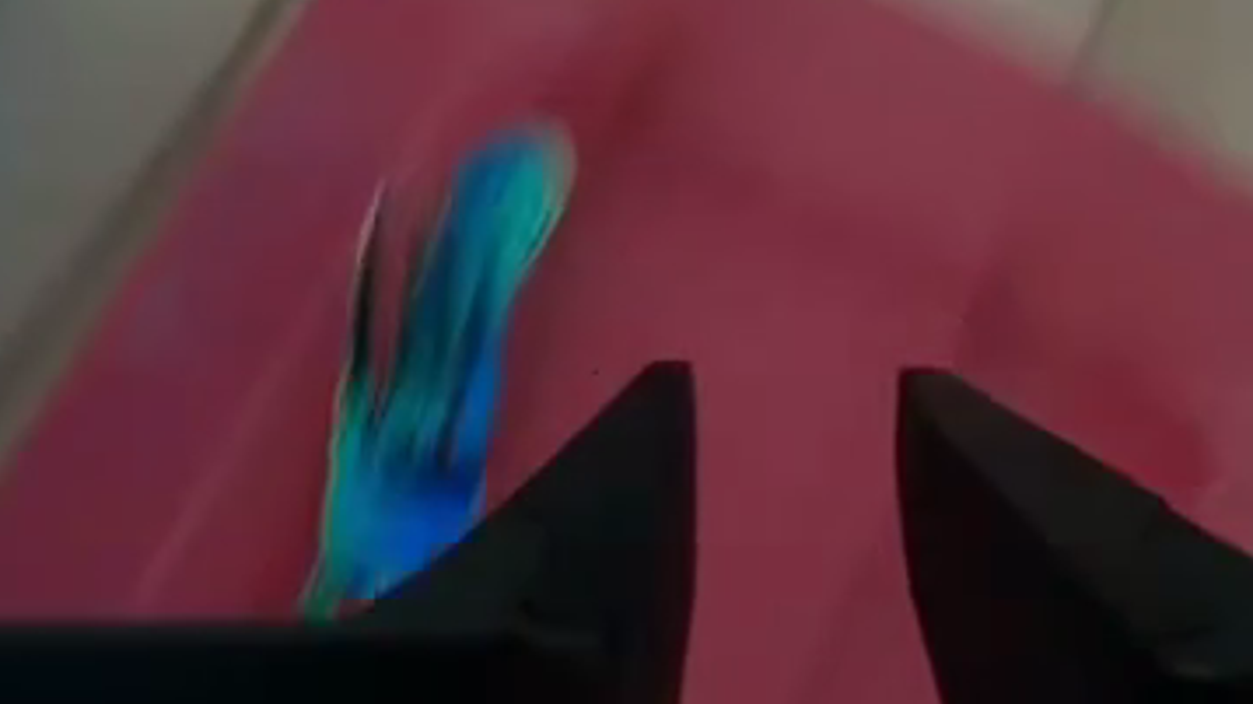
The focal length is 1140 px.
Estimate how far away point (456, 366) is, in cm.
19.9
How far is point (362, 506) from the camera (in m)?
0.192
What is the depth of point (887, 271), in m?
0.223
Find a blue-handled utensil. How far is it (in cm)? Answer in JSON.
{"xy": [432, 369], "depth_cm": 19.9}
